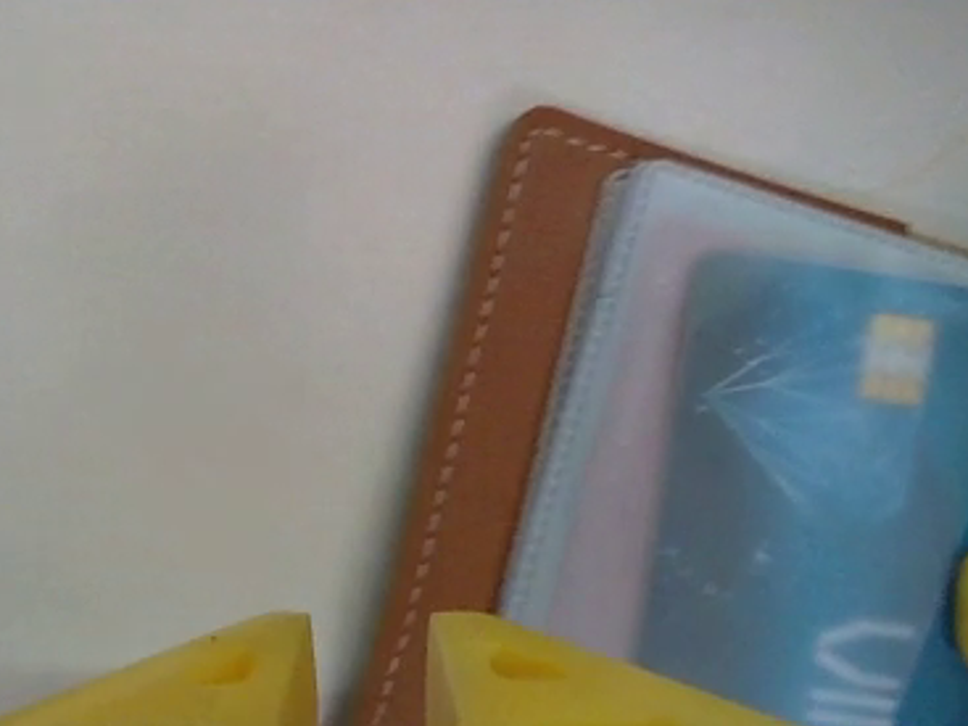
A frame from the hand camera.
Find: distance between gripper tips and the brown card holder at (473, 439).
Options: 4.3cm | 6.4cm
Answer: 4.3cm
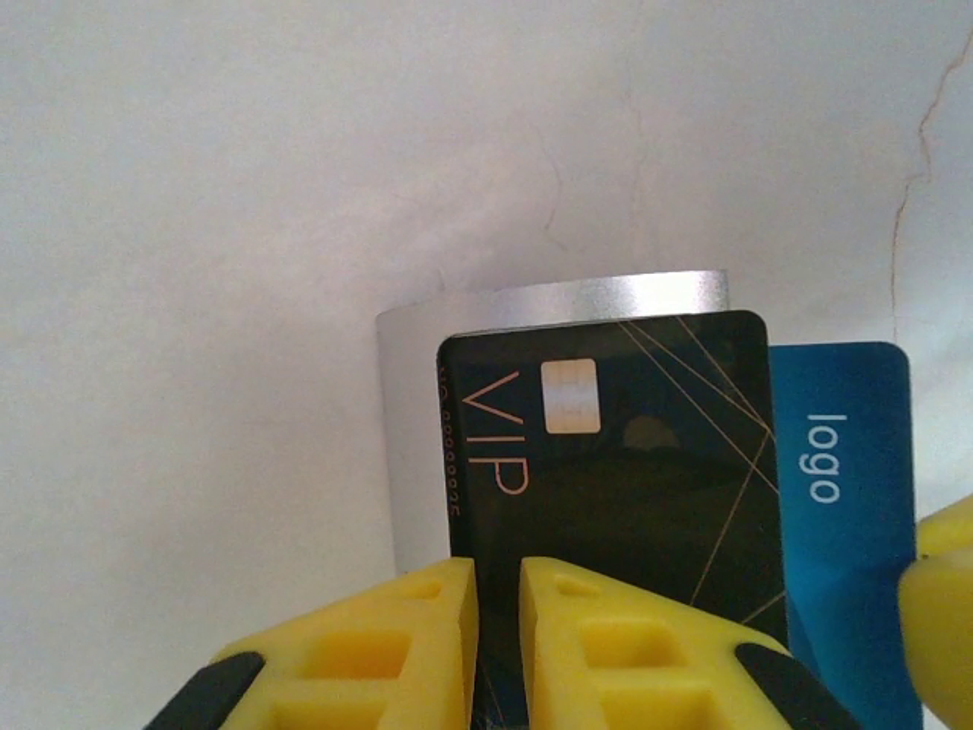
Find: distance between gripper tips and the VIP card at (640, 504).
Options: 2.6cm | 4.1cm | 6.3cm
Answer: 2.6cm
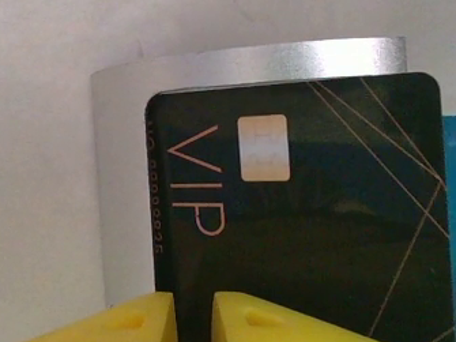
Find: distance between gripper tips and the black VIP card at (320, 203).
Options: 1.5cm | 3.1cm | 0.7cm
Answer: 3.1cm
